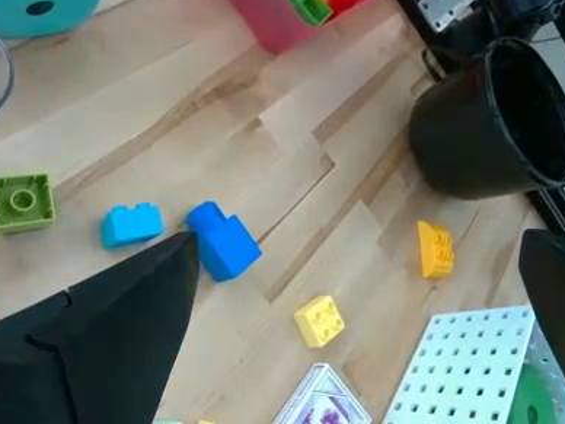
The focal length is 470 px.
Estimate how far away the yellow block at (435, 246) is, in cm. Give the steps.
Real span ≈ 5.5 cm
Endpoints: (434, 226), (438, 277)
Apparent span = √((438 − 434)² + (277 − 226)²) = 51 px
Distance = focal length × real span ÷ apparent span = 470 × 5.5 ÷ 51 = 50.7 cm
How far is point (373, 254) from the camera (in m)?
0.482
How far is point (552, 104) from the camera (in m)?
0.565
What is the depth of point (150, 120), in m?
0.377
